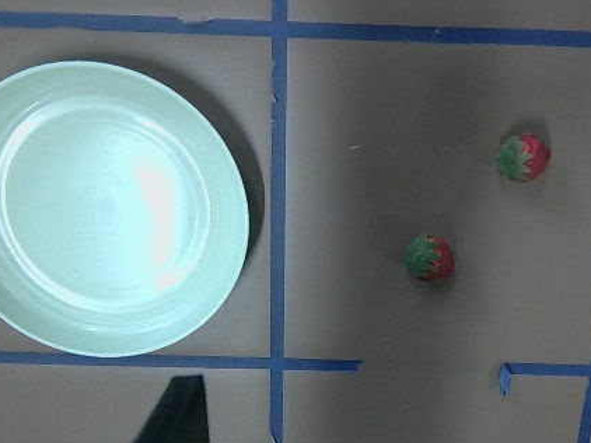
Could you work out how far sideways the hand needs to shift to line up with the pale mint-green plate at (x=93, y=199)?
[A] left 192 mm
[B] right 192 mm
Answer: [A]
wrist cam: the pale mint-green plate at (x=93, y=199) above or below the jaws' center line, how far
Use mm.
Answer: up 2 mm
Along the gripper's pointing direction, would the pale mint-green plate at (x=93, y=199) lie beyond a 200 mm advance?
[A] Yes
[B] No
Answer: [A]
